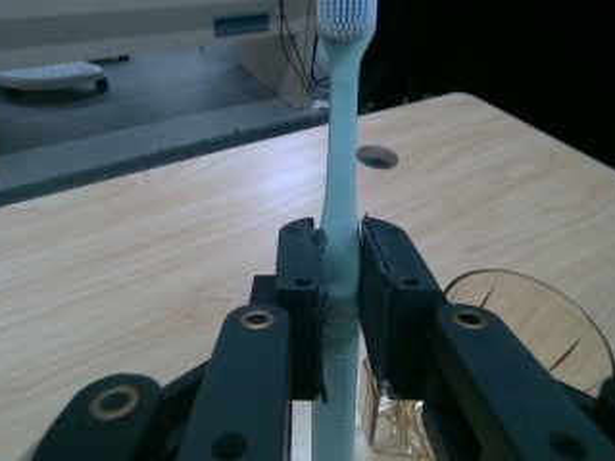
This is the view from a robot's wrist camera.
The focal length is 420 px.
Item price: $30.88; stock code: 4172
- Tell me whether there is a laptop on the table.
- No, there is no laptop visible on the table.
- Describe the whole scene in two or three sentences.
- A black gripper holds a pale blue-green toothbrush upright over a light wood-grain table. A transparent amber-tinted glass stands on the table to the right, partly hidden by the gripper. Behind the table are a grey floor, some dark cables and a dark area at the upper right.
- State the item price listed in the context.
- $30.88
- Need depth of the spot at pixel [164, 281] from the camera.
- 12.4 inches
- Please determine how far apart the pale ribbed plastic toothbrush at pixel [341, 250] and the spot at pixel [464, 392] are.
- 1.9 inches
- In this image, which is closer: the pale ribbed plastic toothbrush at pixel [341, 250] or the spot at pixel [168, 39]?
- The pale ribbed plastic toothbrush at pixel [341, 250]
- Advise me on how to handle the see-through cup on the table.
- Grip it gently around its sides and keep it upright, since it may be breakable.
